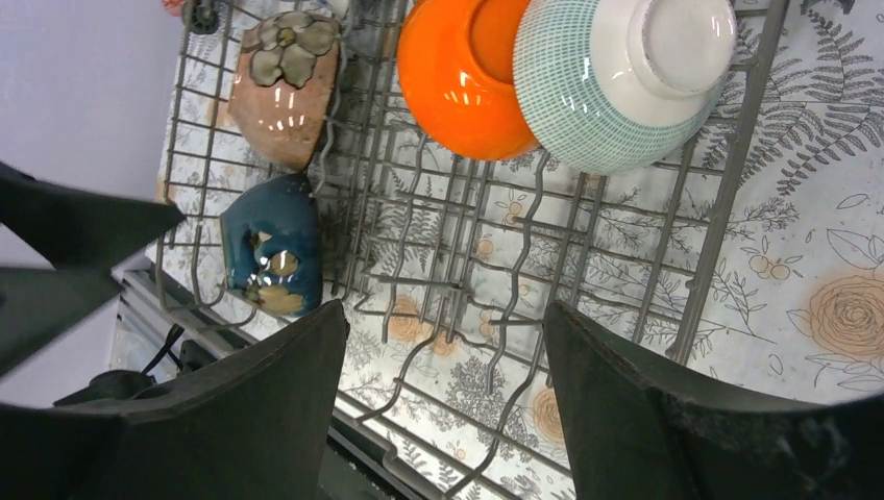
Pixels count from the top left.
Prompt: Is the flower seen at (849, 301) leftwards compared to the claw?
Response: no

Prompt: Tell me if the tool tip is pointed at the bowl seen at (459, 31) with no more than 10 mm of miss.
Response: no

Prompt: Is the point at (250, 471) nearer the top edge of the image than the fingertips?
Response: no

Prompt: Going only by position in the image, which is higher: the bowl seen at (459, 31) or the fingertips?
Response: the bowl seen at (459, 31)

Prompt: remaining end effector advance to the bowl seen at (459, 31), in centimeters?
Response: 15.8 cm

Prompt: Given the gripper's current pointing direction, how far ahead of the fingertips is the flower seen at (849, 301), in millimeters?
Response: 44 mm

